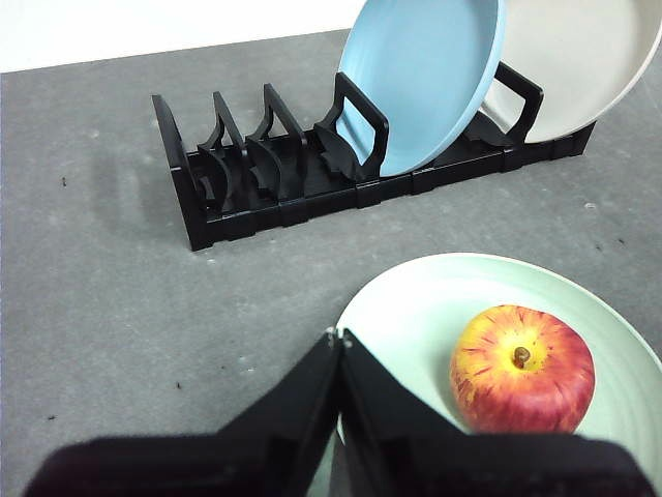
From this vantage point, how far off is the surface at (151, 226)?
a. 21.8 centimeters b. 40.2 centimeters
b. 40.2 centimeters
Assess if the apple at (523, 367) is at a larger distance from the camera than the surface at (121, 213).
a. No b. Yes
a. No
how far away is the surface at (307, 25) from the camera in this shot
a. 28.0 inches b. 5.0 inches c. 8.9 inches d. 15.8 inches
a. 28.0 inches
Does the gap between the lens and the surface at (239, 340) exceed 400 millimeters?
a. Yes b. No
b. No
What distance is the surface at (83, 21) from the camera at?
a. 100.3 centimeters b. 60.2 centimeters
b. 60.2 centimeters
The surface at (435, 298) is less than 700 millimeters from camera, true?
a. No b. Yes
b. Yes
